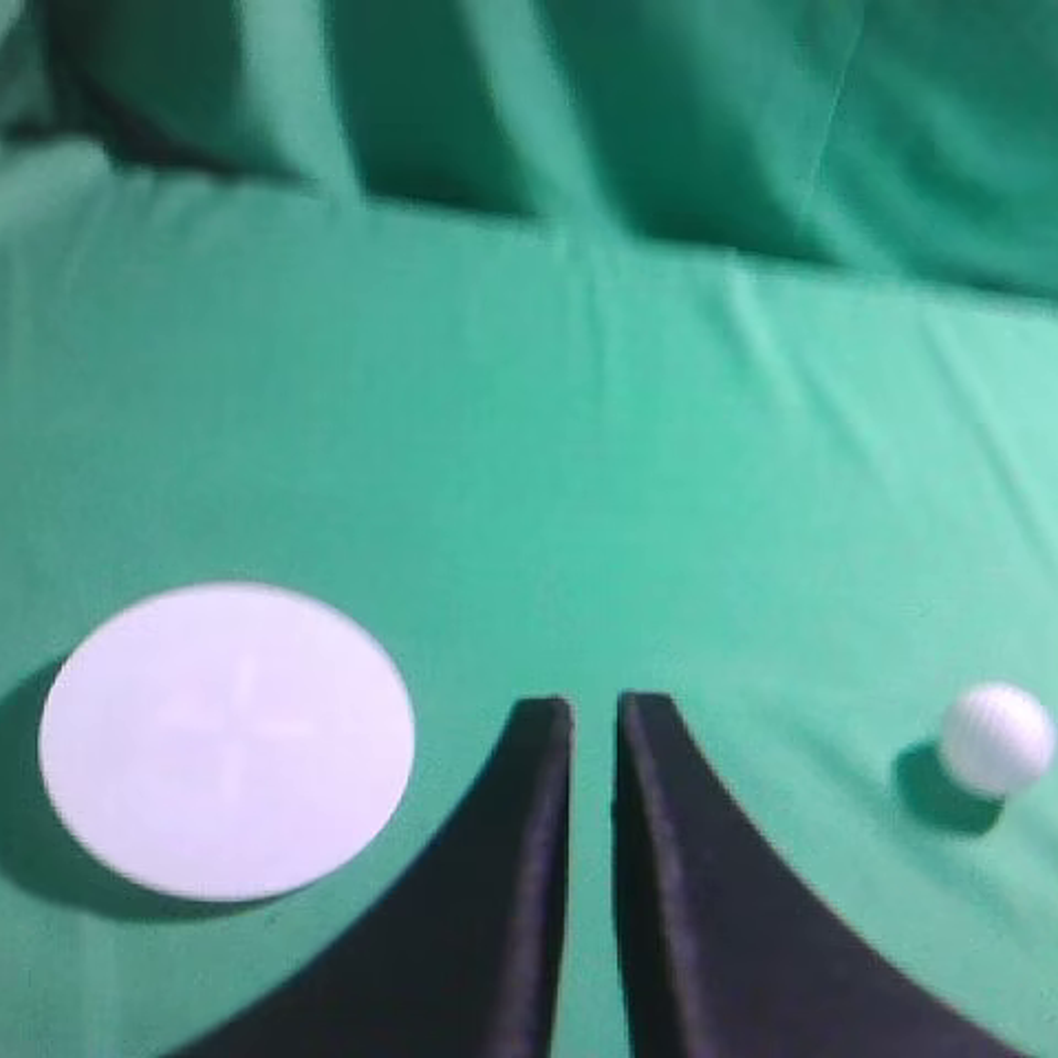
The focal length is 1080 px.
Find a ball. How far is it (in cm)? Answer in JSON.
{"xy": [1001, 732], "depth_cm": 39.5}
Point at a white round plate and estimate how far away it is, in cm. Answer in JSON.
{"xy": [225, 737], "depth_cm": 36.3}
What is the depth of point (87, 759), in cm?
34.2
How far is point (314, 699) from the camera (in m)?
0.383
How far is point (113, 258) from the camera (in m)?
0.568
